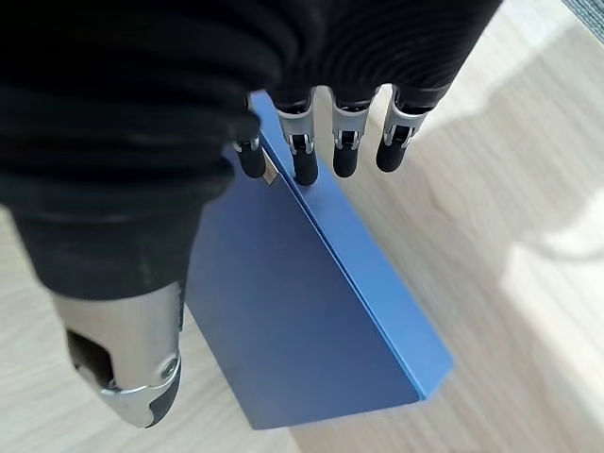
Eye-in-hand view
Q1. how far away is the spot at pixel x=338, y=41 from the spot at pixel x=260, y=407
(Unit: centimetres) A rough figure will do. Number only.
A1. 28

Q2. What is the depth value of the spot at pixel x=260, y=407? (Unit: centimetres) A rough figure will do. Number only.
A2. 27

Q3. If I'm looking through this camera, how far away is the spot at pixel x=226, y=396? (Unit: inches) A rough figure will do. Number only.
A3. 12

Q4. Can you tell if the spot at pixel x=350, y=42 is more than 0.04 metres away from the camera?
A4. Yep.

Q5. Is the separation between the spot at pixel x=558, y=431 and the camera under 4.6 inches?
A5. Nope.

